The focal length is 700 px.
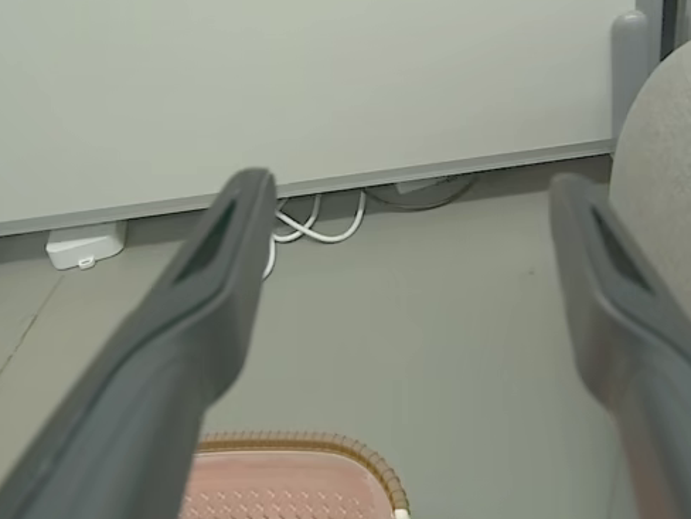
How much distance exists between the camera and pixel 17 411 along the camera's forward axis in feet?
2.610

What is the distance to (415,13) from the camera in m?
0.705

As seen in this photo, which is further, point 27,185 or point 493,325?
point 27,185

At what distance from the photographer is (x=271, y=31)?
73.2 centimetres

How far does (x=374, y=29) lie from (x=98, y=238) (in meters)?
0.478

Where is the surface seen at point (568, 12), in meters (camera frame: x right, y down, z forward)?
(0.237, -0.263, 0.693)

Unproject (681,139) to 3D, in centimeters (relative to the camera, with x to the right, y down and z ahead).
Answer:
(19.8, -6.9, 38.4)

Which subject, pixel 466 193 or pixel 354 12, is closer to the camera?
pixel 354 12

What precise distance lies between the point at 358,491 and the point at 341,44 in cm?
45.9

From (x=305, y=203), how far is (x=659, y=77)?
0.579 metres

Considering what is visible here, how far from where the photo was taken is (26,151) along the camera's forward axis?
85.9cm

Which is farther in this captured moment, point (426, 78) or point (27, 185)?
point (27, 185)

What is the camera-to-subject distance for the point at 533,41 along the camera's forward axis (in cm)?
71.9

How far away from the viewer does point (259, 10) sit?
71.5 centimetres

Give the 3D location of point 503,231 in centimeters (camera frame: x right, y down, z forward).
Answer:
(19.3, -3.4, 84.0)

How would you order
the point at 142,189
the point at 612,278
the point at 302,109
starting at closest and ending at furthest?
the point at 612,278
the point at 302,109
the point at 142,189

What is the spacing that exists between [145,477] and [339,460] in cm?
42.8

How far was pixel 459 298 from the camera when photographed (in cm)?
77.9

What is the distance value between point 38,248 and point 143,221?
0.145 meters

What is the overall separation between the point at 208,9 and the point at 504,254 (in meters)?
0.433

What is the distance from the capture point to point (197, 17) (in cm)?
72.7

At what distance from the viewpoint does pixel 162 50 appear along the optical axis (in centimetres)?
75.6

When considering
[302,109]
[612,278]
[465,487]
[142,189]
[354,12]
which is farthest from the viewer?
[142,189]
